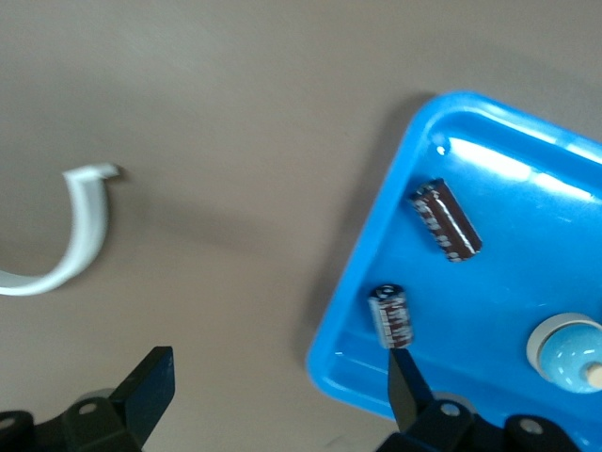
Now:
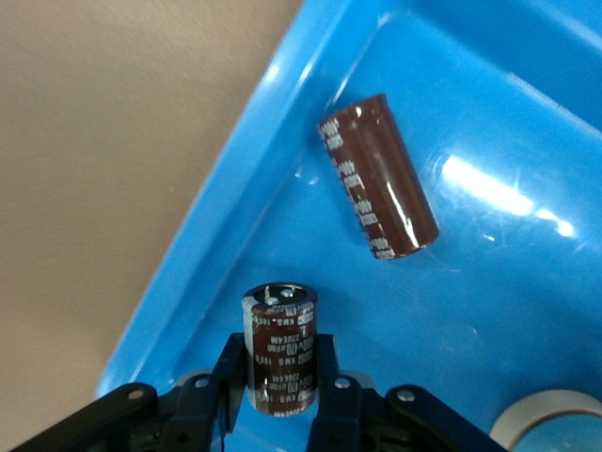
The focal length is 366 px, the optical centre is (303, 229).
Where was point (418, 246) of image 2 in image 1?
[474, 252]
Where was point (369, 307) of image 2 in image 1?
[446, 287]
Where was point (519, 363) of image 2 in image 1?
[538, 302]
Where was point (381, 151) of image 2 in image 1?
[447, 209]
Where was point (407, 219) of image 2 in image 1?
[466, 240]
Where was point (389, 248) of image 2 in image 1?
[458, 256]
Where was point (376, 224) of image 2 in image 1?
[450, 246]
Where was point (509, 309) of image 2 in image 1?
[527, 273]
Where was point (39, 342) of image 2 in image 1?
[250, 344]
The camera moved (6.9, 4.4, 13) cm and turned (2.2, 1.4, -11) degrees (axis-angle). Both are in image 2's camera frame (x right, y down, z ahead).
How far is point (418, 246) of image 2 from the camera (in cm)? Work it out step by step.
Match in image 1: (474, 252)
Lens distortion: small
With the camera's turn undone = (474, 252) rotated by (-2.2, -1.4, 11) degrees = (455, 297)
Shift in y = 297 - 246 = 51 px
Pixels from centre = 297 - 229 = 68 px
Depth = (focal length * move down - pixels from centre * move ahead) / shift = (366 * 4.4 - 68 * 13) / 51 = (1610.4 - 884) / 51 = 726.4 / 51 = 14.2 cm
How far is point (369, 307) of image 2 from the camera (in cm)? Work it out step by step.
Match in image 1: (446, 287)
Lens distortion: small
With the camera's turn undone = (446, 287) rotated by (-2.2, -1.4, 11) degrees = (422, 326)
Shift in x = 422 - 369 = 53 px
Pixels from centre = 422 - 303 = 119 px
Depth = (focal length * move right - pixels from centre * move ahead) / shift = (366 * 6.9 - 119 * 13) / 53 = (2525.4 - 1547) / 53 = 978.4 / 53 = 18.5 cm
